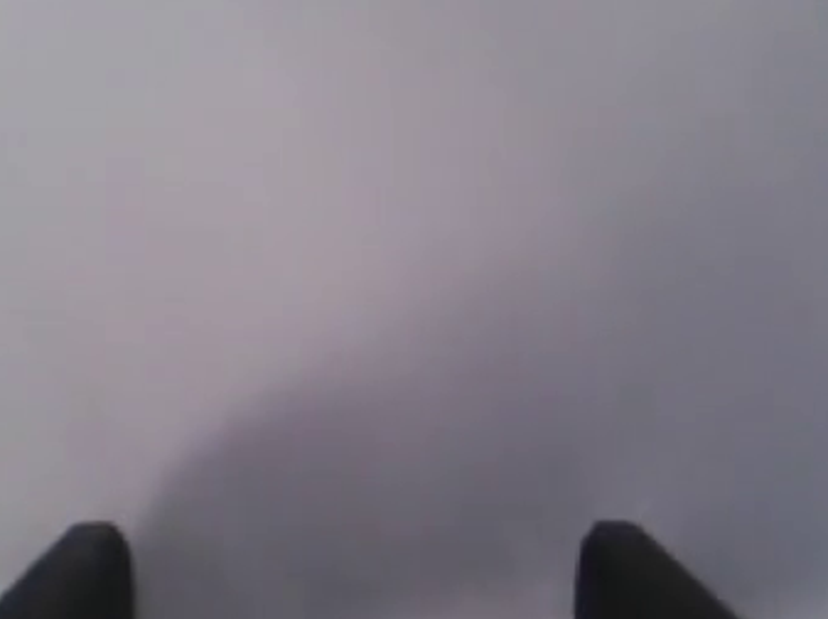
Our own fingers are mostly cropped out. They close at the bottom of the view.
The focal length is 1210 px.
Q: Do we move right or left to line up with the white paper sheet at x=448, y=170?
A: For the white paper sheet at x=448, y=170, it's right.
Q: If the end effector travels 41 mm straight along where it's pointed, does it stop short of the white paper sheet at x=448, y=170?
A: No
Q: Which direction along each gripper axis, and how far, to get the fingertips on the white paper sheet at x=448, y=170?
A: You'd move 10 mm to the right, 39 mm up and 23 mm forward.
